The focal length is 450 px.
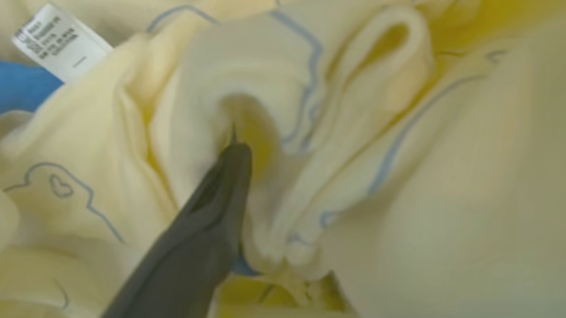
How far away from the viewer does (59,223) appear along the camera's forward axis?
15.4cm

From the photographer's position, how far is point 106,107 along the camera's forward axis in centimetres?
14.8

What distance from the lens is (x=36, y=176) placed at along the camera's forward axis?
15.3 cm

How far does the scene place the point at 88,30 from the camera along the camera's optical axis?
0.505 ft

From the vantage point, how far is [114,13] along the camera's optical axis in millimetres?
157

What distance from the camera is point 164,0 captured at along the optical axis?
0.16 m

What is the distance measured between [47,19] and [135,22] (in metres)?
0.03

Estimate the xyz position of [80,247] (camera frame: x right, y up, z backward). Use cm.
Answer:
(-6.3, -2.7, -15.5)

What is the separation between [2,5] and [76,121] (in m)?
0.04

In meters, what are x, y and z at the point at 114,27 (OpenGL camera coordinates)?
(-0.058, 0.046, -0.159)

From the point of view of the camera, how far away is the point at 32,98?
0.16 m

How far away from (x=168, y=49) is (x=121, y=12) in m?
0.04

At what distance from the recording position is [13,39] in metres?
0.15

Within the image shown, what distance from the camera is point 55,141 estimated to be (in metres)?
0.15

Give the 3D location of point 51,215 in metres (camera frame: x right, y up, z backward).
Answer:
(-0.071, -0.017, -0.154)
